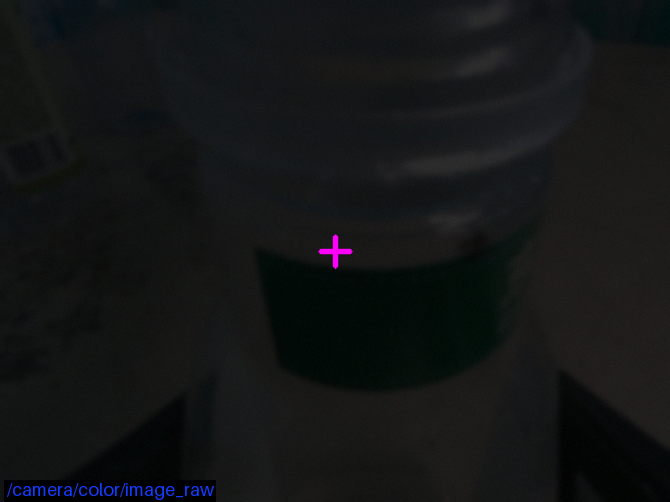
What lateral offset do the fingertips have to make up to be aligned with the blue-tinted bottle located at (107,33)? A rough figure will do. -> 179 mm left
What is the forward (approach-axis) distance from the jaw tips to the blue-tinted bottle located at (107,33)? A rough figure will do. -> Roughly 264 mm
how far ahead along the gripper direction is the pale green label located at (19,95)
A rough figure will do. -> Roughly 152 mm
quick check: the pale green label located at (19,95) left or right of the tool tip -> Left
